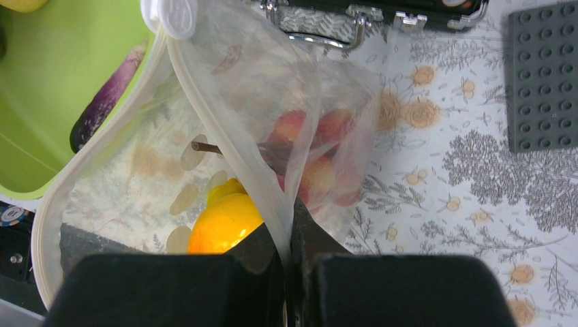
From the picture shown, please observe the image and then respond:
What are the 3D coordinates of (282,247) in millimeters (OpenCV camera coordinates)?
(-3, 24, 87)

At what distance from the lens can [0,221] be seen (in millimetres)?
417

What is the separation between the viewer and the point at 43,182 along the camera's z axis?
340 mm

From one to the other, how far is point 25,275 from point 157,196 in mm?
237

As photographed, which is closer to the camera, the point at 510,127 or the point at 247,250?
the point at 247,250

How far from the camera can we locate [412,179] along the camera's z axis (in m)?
0.30

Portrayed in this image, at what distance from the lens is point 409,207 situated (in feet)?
1.01

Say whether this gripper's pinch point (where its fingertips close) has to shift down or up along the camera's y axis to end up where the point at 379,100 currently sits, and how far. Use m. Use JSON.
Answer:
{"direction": "up", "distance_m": 0.088}

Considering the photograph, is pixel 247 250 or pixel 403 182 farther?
pixel 403 182

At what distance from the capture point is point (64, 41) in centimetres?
38.4

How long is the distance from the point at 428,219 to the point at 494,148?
0.308 ft

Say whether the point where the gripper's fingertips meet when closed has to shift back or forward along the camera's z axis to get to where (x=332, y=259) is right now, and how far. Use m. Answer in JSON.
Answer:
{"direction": "back", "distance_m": 0.115}

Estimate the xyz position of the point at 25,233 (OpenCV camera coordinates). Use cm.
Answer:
(-37.3, 9.3, 40.9)

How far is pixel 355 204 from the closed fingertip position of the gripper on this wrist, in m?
0.18

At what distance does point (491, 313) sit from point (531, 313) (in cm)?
36.0

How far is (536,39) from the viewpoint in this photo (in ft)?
0.84

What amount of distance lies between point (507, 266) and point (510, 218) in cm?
4.8

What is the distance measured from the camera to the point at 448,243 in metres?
0.30

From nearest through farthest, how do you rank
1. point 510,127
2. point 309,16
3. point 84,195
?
point 510,127 < point 309,16 < point 84,195

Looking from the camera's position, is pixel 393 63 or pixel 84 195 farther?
pixel 84 195

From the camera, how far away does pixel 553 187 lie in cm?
27.9

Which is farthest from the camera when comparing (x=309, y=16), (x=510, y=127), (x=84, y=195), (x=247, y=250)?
(x=84, y=195)

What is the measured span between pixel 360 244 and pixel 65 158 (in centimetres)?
39.1

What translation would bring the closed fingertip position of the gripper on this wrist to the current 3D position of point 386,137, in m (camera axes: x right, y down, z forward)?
(0.100, -0.049, 0.160)

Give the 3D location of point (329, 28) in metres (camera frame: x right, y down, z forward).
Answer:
(0.041, -0.149, 0.315)

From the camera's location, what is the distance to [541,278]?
0.934ft

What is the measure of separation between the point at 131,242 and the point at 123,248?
15 millimetres
